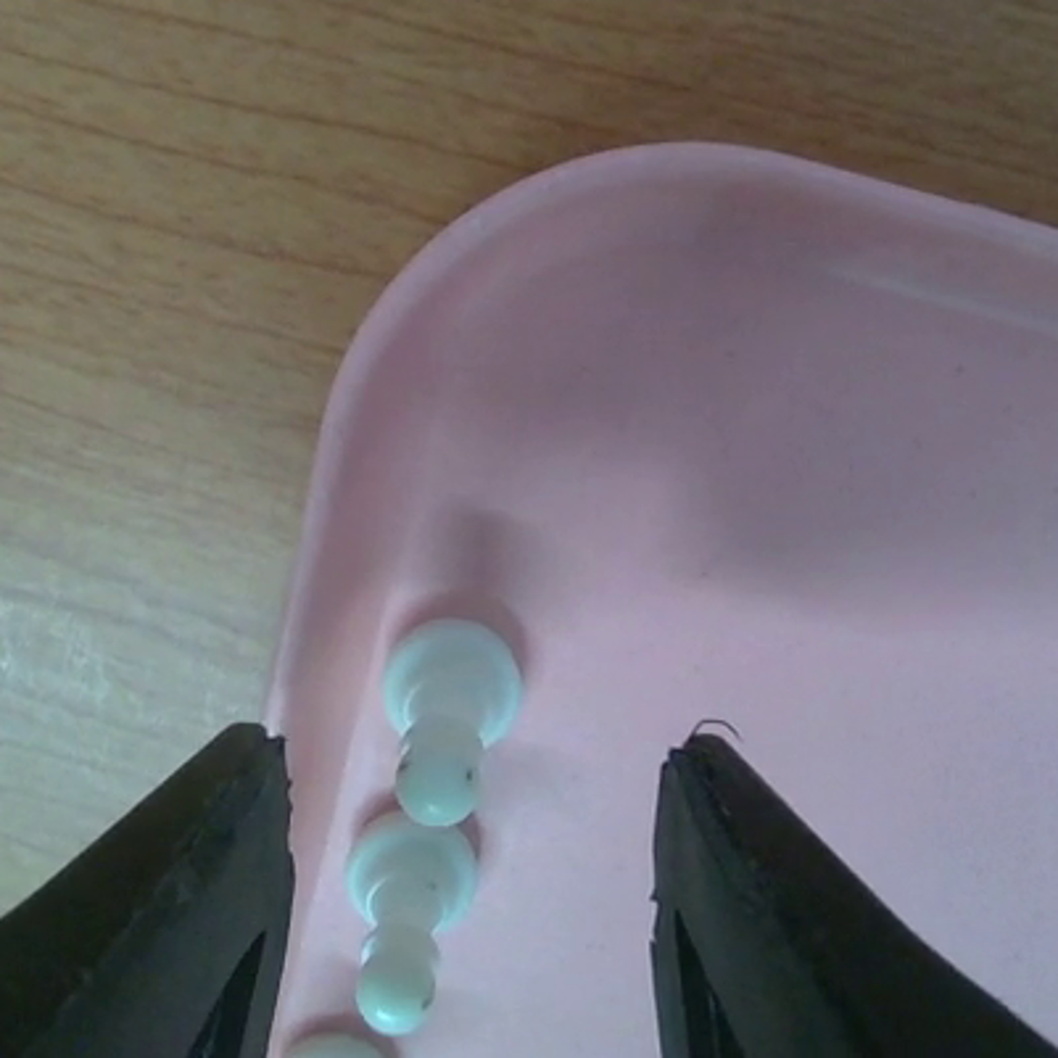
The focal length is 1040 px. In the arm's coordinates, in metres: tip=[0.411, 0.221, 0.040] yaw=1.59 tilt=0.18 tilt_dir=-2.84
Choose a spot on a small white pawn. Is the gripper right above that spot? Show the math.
Small white pawn: at (455, 682)
Spot straight below the gripper: (486, 752)
Offset right in the image ≈ -0.004 m
Offset up in the image ≈ 0.001 m
Image right, in the arm's axes = (cos(yaw), sin(yaw)) = (cos(1.59), sin(1.59)) = (-0.019, 1.000)
Image up, in the arm's axes = (-sin(yaw), cos(yaw)) = (-1.000, -0.019)
Move = offset right · image right + offset up · image up = -0.004 · (-0.019, 1.000) + 0.001 · (-1.000, -0.019) = (-0.001, -0.004) m
Target = tip + move = (0.411, 0.221) + (-0.001, -0.004) = (0.410, 0.217) m
Length of the move = √((-0.001)² + (-0.004)²) = 0.004 m
Lined up (within 0.02 m)? 0.004 < 0.02, so yes
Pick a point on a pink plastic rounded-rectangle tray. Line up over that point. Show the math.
Pink plastic rounded-rectangle tray: at (901, 484)
Spot straight below the gripper: (486, 752)
Offset right in the image ≈ 0.043 m
Offset up in the image ≈ 0.022 m
Image right, in the arm's axes = (cos(yaw), sin(yaw)) = (cos(1.59), sin(1.59)) = (-0.019, 1.000)
Image up, in the arm's axes = (-sin(yaw), cos(yaw)) = (-1.000, -0.019)
Move = offset right · image right + offset up · image up = 0.043 · (-0.019, 1.000) + 0.022 · (-1.000, -0.019) = (-0.023, 0.043) m
Target = tip + move = (0.411, 0.221) + (-0.023, 0.043) = (0.388, 0.264) m
Length of the move = √((-0.023)² + 0.043²) = 0.049 m
Lined up before moving (within 0.02 m)? 0.049 ≥ 0.02, so no
